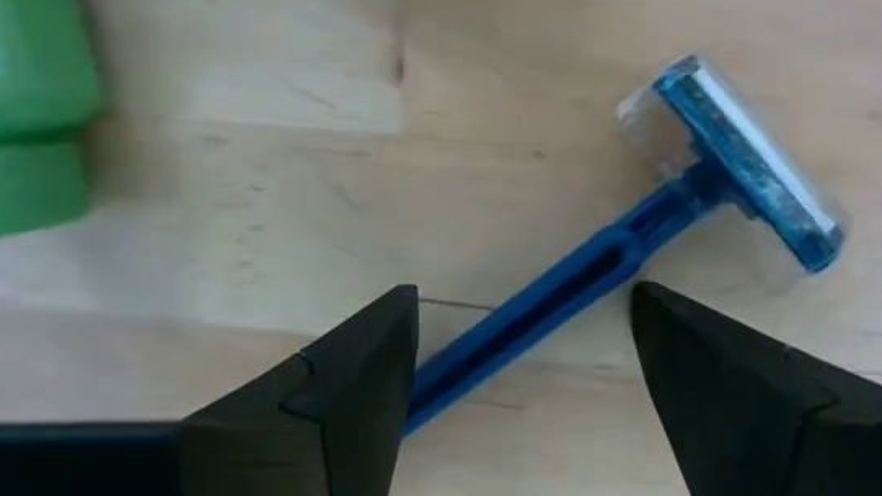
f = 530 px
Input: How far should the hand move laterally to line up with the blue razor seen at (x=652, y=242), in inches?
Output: Laterally, the blue razor seen at (x=652, y=242) lies away from the gripper tips by 0.8 inches right.
